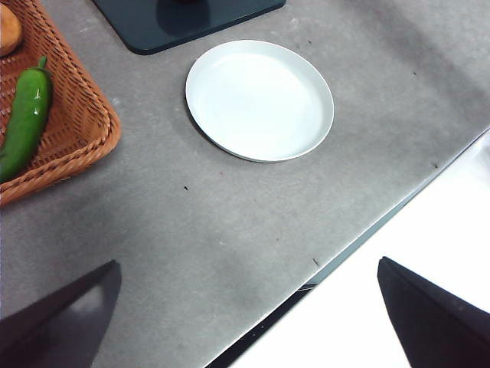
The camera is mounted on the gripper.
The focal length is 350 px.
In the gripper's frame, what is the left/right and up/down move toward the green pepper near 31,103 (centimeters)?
It's 21.5 cm to the left and 2.5 cm up.
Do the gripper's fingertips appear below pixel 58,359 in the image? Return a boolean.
False.
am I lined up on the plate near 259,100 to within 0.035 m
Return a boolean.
True
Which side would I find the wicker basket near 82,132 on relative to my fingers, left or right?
I'm going with left.
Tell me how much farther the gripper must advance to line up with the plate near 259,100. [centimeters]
Something like 34.6 cm.
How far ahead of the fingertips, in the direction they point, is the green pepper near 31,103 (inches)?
Looks like 9.5 in.
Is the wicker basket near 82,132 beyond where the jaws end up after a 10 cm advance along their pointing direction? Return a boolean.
True
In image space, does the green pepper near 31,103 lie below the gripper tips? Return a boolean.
False.
